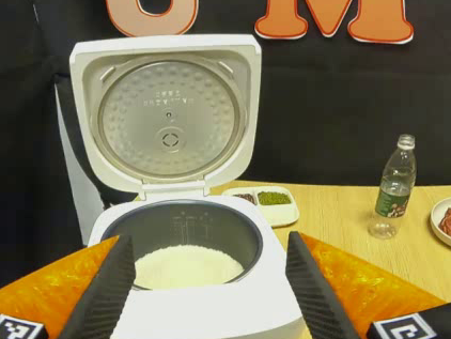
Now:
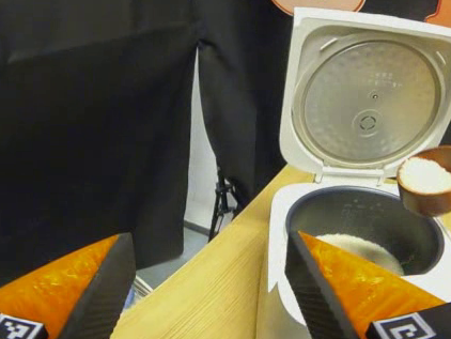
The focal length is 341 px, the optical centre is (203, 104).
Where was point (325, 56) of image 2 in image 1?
[107, 85]
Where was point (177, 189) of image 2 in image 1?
[68, 213]
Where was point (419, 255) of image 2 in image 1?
[245, 257]
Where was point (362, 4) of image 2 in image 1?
[195, 17]
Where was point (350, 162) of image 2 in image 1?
[167, 177]
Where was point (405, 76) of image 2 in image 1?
[192, 91]
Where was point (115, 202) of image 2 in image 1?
[3, 238]
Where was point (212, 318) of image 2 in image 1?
hidden
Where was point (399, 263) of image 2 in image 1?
[243, 269]
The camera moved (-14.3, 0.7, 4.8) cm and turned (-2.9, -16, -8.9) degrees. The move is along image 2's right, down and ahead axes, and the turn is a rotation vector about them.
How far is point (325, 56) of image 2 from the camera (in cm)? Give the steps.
Match in image 1: (107, 85)
Lens distortion: too large to triangulate
Estimated depth ≈ 39.4 cm
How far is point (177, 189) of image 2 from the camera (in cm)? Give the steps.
Match in image 1: (68, 213)
Lens distortion: too large to triangulate
Estimated depth ≈ 116.2 cm
